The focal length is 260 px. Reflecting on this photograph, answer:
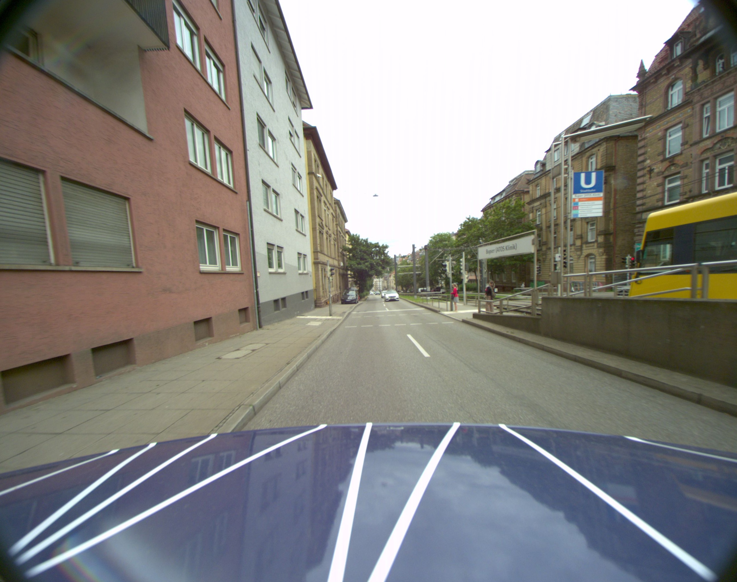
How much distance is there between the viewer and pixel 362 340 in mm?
8734

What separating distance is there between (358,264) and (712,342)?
126 ft

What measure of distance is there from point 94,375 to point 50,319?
1.15m

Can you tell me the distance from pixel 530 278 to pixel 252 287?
44.1m

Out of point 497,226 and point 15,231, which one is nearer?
point 15,231

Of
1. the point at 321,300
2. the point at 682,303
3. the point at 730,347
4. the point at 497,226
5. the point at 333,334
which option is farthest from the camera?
the point at 497,226

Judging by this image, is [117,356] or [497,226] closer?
[117,356]

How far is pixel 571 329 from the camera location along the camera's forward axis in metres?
5.78

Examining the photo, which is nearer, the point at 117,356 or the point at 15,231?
the point at 15,231

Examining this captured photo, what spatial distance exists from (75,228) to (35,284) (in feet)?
3.45

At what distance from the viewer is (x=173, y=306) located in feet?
19.1

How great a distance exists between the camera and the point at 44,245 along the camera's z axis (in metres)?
3.59

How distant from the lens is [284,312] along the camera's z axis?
43.3 feet

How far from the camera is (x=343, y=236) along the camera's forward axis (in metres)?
45.8

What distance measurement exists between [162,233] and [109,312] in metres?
2.03

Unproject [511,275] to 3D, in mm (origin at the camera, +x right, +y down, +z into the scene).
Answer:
(24190, -3136, 44107)

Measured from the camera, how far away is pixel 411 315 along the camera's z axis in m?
16.1

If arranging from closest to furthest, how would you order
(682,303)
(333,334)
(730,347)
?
1. (730,347)
2. (682,303)
3. (333,334)

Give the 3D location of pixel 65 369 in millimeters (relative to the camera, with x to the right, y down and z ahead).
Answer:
(-4374, 1085, 3718)

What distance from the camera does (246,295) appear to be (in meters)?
9.21

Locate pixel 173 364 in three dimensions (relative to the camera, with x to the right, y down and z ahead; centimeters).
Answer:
(-435, 155, 571)

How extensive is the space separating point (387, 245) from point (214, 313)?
3967cm

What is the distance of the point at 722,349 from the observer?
3.28 m
